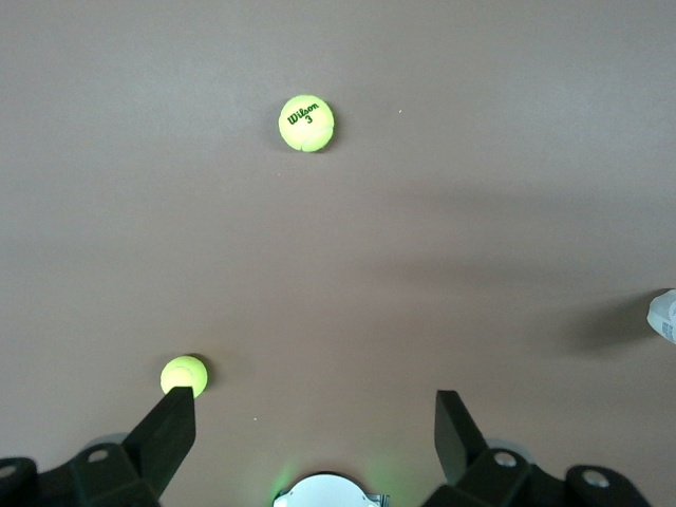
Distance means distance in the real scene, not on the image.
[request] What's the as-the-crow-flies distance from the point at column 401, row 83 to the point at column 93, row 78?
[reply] 0.41 meters
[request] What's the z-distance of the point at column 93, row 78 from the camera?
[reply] 0.54 meters
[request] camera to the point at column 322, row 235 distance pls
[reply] 0.59 meters
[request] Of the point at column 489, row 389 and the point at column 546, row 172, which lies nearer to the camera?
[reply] the point at column 546, row 172
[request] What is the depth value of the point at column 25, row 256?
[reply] 0.61 meters
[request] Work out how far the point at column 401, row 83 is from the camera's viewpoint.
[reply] 0.53 meters
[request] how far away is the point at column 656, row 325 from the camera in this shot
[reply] 0.58 meters
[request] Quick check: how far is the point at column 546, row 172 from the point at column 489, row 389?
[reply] 0.34 meters
